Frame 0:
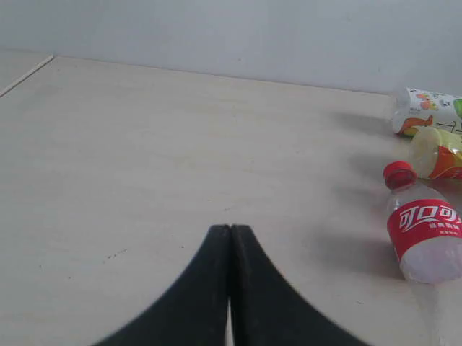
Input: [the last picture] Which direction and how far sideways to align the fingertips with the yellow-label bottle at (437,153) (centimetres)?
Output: Probably 24.0 cm right.
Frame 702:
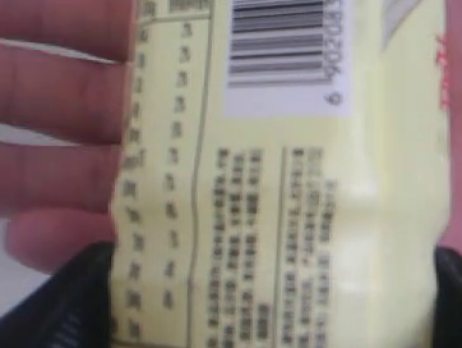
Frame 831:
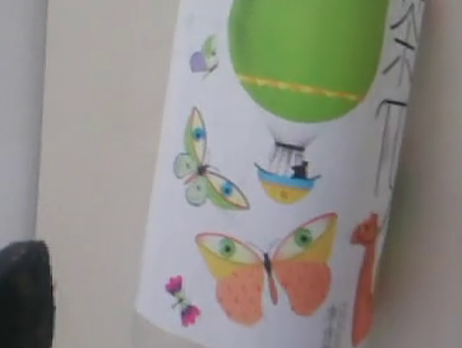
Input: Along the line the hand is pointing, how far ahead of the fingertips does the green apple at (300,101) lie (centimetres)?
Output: About 4.2 cm.
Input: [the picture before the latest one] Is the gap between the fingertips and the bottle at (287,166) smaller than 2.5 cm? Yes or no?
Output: no
